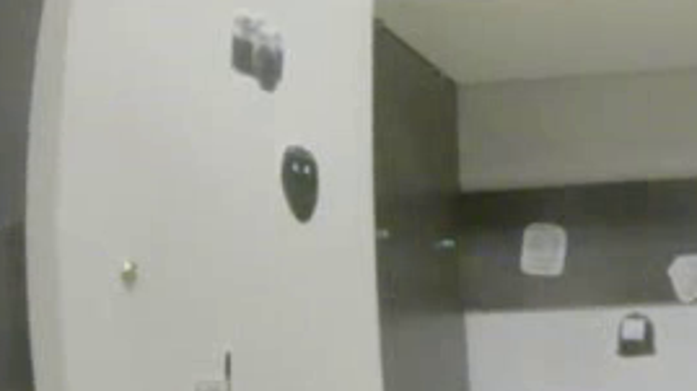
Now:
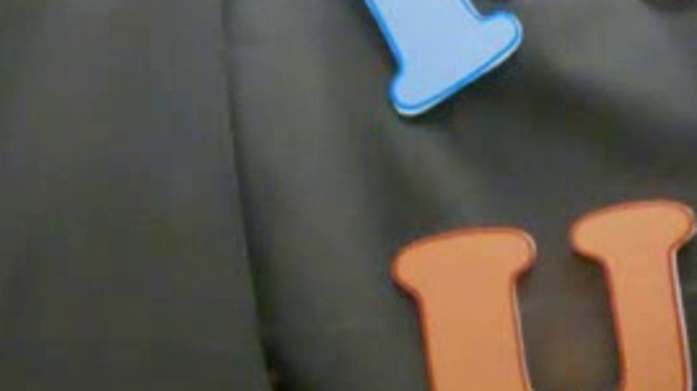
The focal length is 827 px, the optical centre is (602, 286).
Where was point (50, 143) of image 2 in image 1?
out of view
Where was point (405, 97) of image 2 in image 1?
hidden
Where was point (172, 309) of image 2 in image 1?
out of view
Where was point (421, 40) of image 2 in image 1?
hidden
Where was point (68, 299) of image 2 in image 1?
out of view
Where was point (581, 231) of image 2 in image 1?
hidden
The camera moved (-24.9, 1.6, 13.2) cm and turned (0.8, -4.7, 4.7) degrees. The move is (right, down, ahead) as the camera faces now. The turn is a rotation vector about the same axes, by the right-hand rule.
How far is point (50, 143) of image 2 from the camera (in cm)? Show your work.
Same point in image 1: out of view, so can't triangulate
Depth ≈ 63.5 cm
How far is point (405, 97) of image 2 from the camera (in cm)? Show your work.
Same point in image 1: hidden, so can't triangulate
Depth ≈ 92.6 cm
